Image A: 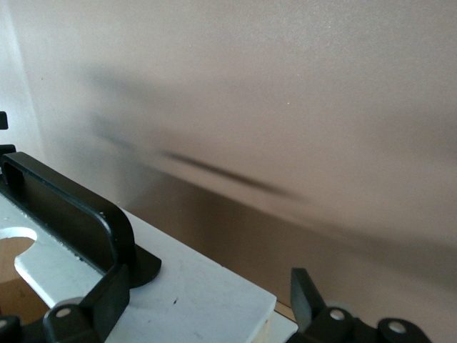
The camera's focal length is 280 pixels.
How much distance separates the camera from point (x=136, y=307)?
5.5 in.
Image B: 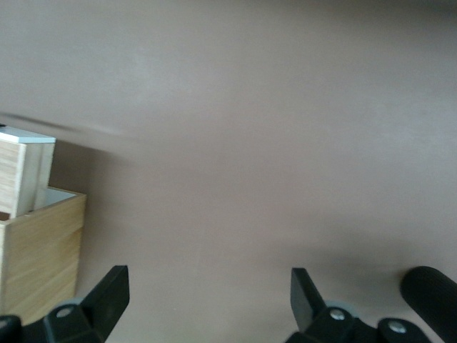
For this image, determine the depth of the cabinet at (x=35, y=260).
18.5 in.
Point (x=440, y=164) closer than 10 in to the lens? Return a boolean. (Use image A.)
True
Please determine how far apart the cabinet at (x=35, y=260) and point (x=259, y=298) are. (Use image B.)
17.2 in.
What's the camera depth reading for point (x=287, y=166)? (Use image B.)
21.9 in.
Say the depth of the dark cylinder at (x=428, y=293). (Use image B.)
19.7 in.
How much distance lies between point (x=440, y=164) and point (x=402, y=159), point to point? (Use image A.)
0.8 in.
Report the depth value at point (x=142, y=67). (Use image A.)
12.2 in.
